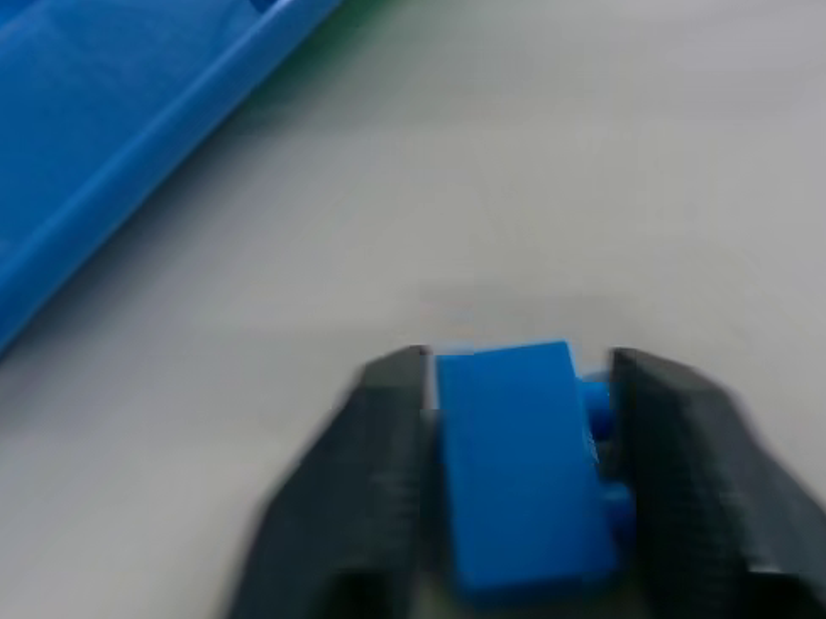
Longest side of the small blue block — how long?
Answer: 31 mm
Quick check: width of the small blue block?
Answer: 19 mm
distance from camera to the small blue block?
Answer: 82 mm
